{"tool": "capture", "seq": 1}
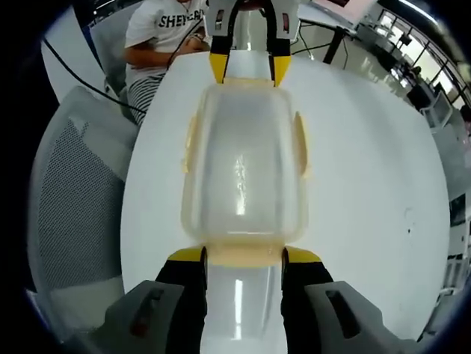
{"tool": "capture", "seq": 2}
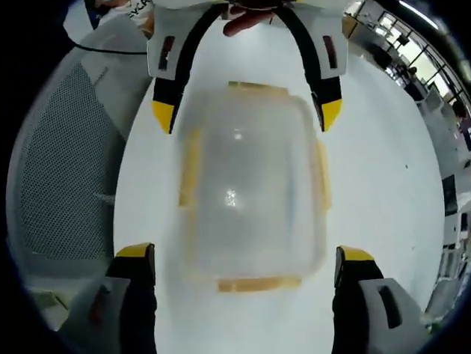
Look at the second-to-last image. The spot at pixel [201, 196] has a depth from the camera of 195 mm.
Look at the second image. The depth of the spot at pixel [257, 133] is 203 mm.
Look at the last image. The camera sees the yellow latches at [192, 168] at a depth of 187 mm.
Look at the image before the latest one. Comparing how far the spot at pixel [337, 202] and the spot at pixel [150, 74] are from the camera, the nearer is the spot at pixel [337, 202].
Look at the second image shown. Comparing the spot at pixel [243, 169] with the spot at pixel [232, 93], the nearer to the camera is the spot at pixel [243, 169].
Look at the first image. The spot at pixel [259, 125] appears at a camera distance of 227 mm.
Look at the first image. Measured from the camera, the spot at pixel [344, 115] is 264 mm away.
